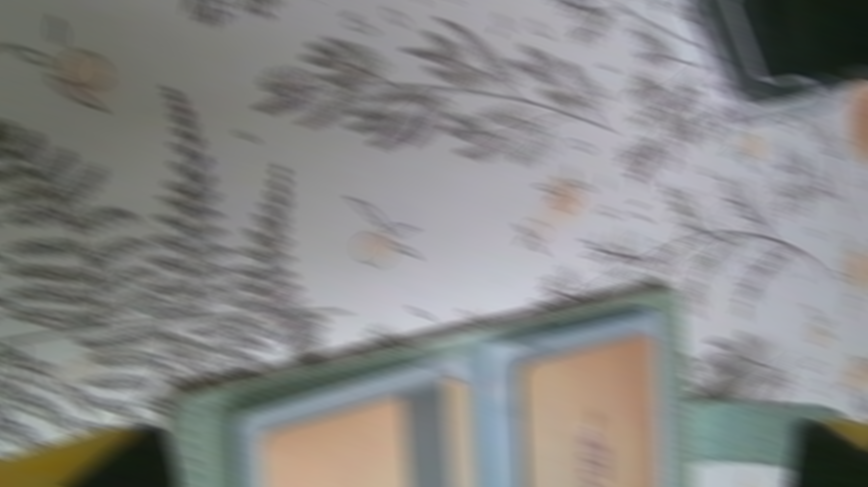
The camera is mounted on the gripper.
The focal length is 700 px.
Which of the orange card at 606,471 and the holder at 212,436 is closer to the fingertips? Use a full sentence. Measured against the holder at 212,436 and the orange card at 606,471, the gripper tips sit closer to the holder.
